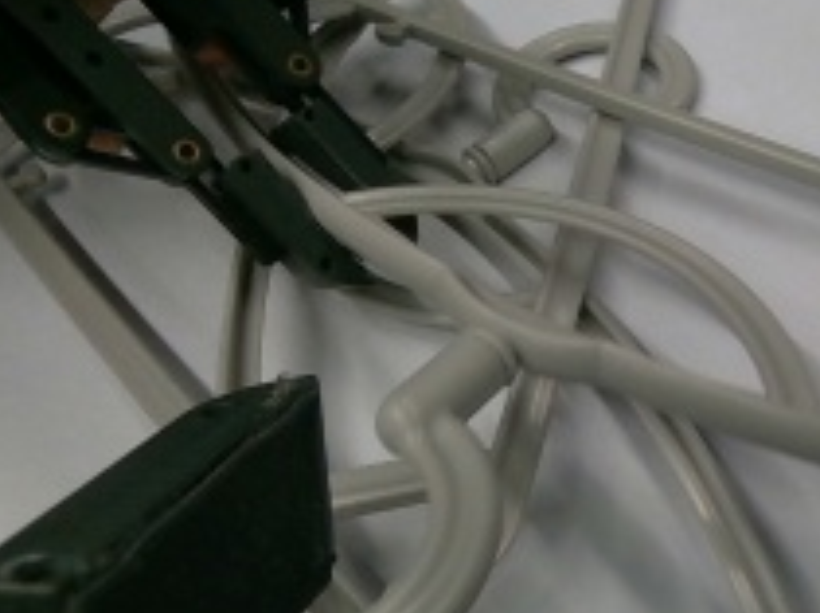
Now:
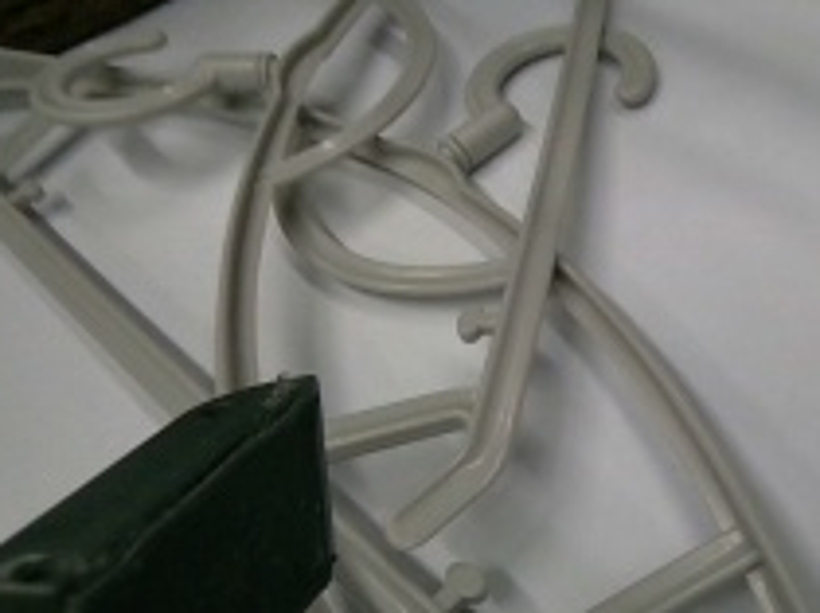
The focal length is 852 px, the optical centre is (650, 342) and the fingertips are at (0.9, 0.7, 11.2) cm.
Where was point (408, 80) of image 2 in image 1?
[437, 75]
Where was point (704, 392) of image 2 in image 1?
[738, 463]
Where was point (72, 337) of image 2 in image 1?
[70, 340]
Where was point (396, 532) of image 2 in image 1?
[404, 599]
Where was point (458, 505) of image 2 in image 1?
[475, 561]
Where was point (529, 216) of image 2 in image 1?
[558, 243]
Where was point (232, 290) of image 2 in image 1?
[239, 302]
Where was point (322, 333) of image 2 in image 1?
[331, 357]
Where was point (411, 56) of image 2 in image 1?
[443, 49]
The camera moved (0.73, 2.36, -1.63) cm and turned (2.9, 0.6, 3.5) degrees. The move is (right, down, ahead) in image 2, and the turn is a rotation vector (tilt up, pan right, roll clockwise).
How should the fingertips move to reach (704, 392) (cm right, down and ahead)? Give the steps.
In image 1: (738, 463)
Lens distortion: small
With the camera's turn undone = (738, 463) rotated by (-2.9, -0.6, -3.5) degrees = (738, 502)
Parallax in y = 502 - 392 = 110 px
Pixels from centre = 502 - 342 = 160 px
Depth = (focal length * move down - pixels from centre * move ahead) / parallax = (852 * 2.36 - 160 * (-1.63)) / 110 = (2010.72 - (-260.8)) / 110 = 2271.52 / 110 = 20.7 cm
Right of the camera = (x - centre x) * depth / focal length = (704 - 650) * 20.7 / 852 = 1.3 cm
Down from the camera = (y - centre y) * depth / focal length = (392 - 342) * 20.7 / 852 = 1.2 cm
From the fingertips = (right, down, depth) - fingertips = (1.3, 1.2, 20.7) - (0.9, 0.7, 11.2) = (0.4, 0.5, 9.5) cm
Between the fingers? no
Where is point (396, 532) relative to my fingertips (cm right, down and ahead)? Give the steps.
In image 1: (404, 599)
Lens distortion: small
With the camera's turn undone = (404, 599) rotated by (-2.9, -0.6, -3.5) degrees = (408, 663)
Parallax in y = 663 - 532 = 131 px
Pixels from centre = 663 - 342 = 321 px
Depth = (focal length * move down - pixels from centre * move ahead) / parallax = (852 * 2.36 - 321 * (-1.63)) / 131 = (2010.72 - (-523.23)) / 131 = 2533.95 / 131 = 19.3 cm
Right of the camera = (x - centre x) * depth / focal length = (396 - 650) * 19.3 / 852 = -5.8 cm
Down from the camera = (y - centre y) * depth / focal length = (532 - 342) * 19.3 / 852 = 4.3 cm
From the fingertips = (right, down, depth) - fingertips = (-5.8, 4.3, 19.3) - (0.9, 0.7, 11.2) = (-6.7, 3.6, 8.1) cm
Between the fingers? no
